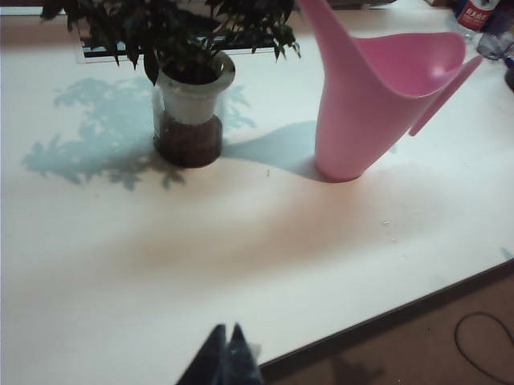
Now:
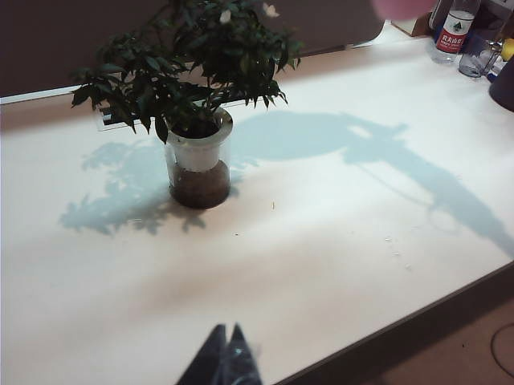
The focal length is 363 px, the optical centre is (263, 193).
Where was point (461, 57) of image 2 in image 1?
[481, 35]
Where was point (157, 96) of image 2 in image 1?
[149, 23]
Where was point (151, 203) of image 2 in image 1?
[131, 154]
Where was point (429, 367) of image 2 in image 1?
[394, 346]
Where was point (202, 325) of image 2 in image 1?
[177, 297]
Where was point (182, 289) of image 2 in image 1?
[158, 256]
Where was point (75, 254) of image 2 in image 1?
[37, 202]
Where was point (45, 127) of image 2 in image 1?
[15, 50]
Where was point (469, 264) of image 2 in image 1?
[467, 259]
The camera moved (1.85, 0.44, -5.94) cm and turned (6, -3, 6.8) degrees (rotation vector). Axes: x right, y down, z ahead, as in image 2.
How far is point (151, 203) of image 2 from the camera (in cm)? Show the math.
In image 1: (131, 154)
Lens distortion: small
Corrected for the turn = (131, 154) rotated by (-6, 3, -6.8) degrees = (151, 207)
Disparity in y = 207 - 203 = 4 px, too small to triangulate
Estimated depth ≈ 60.8 cm
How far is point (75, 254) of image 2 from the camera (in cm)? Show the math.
In image 1: (37, 202)
Lens distortion: small
Corrected for the turn = (37, 202) rotated by (-6, 3, -6.8) degrees = (65, 265)
Disparity in y = 265 - 254 = 11 px
Pixels from centre = 265 - 193 = 72 px
Depth = (focal length · move down - pixels from centre · move ahead) / disparity = (363 · 0.44 - 72 · (-5.94)) / 11 = (159.72 - (-427.68)) / 11 = 587.4 / 11 = 53.4 cm
